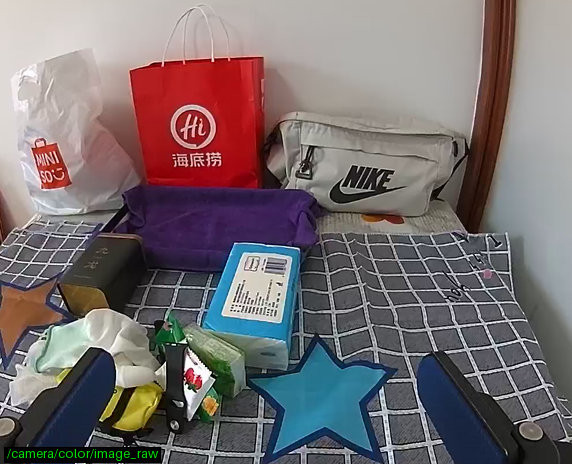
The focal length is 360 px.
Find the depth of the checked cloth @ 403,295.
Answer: 47.2 centimeters
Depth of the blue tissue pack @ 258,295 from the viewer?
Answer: 38.9 centimeters
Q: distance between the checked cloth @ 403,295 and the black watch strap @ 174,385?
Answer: 32.1 centimeters
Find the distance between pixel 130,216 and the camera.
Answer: 61.6 centimeters
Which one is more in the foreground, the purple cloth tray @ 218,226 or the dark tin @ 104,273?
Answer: The dark tin
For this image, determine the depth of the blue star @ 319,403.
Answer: 32.9 centimeters
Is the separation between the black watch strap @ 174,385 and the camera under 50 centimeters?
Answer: Yes
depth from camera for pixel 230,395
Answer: 33.2 centimeters
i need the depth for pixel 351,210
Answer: 66.4 centimeters
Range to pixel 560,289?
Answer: 47.8 centimeters
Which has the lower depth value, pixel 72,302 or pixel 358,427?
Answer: Pixel 358,427
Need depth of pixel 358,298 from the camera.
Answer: 45.9 centimeters
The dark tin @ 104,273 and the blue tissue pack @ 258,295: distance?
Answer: 19.7 centimeters
